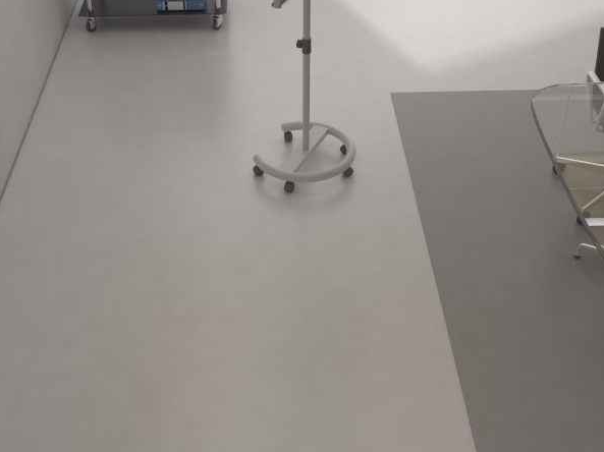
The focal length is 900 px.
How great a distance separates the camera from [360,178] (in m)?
4.69

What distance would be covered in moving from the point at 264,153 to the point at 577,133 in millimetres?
1782

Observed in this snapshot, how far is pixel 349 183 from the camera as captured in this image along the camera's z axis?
4.65 metres

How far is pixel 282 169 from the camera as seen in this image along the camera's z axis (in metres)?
4.57

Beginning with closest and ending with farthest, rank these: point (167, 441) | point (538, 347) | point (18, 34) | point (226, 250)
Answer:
point (167, 441)
point (538, 347)
point (226, 250)
point (18, 34)

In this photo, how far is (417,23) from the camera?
6.15 m

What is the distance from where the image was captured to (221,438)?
336cm

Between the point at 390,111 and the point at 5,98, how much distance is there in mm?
2132

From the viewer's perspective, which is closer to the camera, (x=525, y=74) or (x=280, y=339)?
(x=280, y=339)

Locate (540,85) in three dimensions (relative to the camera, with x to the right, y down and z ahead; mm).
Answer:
(1440, -853, 5477)

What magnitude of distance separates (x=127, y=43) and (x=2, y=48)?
4.52 feet

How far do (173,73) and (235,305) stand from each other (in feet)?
7.10

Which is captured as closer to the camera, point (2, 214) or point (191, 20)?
point (2, 214)

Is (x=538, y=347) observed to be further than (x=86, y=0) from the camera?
No

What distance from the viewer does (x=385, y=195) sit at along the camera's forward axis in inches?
180

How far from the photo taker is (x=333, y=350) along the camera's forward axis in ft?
12.2

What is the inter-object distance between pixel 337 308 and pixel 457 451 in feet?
2.82

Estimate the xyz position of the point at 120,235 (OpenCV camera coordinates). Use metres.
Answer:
(-0.87, 0.05, 4.31)

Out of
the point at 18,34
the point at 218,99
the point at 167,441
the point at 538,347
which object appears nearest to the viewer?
the point at 167,441

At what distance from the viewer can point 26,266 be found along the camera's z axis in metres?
4.13

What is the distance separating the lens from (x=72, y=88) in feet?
17.9

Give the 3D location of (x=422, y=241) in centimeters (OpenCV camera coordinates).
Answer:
(57, 7, 428)

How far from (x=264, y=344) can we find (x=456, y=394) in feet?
2.63
